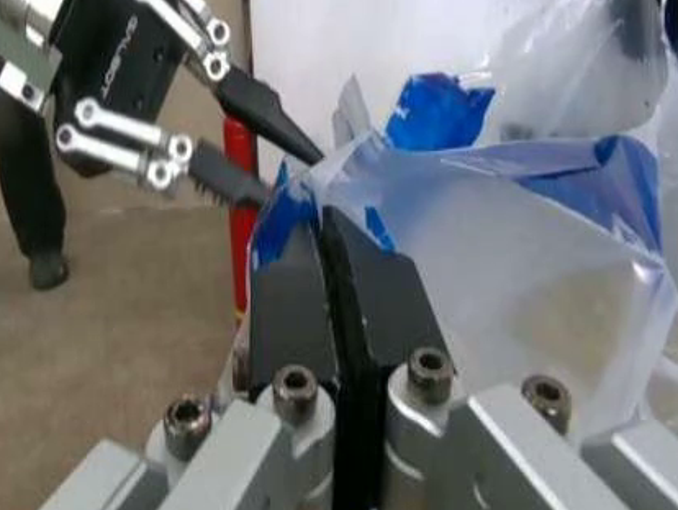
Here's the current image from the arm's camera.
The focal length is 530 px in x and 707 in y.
Input: Let me know the depth of the spot at pixel column 30, row 48.
Output: 0.221 meters.
Input: Work out how far the spot at pixel column 102, row 68 is from the camera's viewpoint.
Output: 0.239 meters from the camera.
Input: What distance is the spot at pixel column 205, row 253 from the camera at?
Output: Somewhere near 1.718 meters.
Input: How far does the spot at pixel column 393, row 333 lie from the point of view of this shot?
Output: Close to 0.101 meters.
